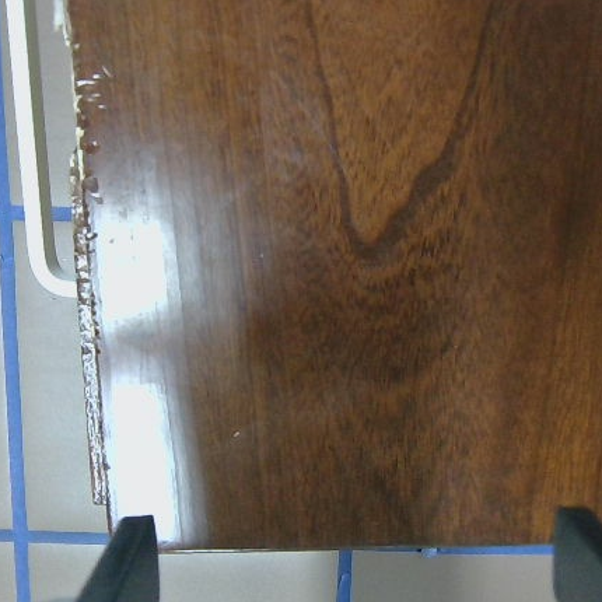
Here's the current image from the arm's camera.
### Please report the left/right offset of the white handle near (x=55, y=282) from the gripper. In m, please.
The side-to-side move that centers the gripper on the white handle near (x=55, y=282) is 0.121 m to the left.

### how far is the white handle near (x=55, y=282) in front of gripper along the direction its pointing
In m, please.
Ignoring sideways offset, the white handle near (x=55, y=282) is ahead of the fingertips along the gripper's axis by 0.130 m.

### Do the fingers need to come up or go down in the wrist cam's view to aim at the white handle near (x=55, y=282)?
Aiming the end effector at the white handle near (x=55, y=282) requires, in the camera image, a move up.

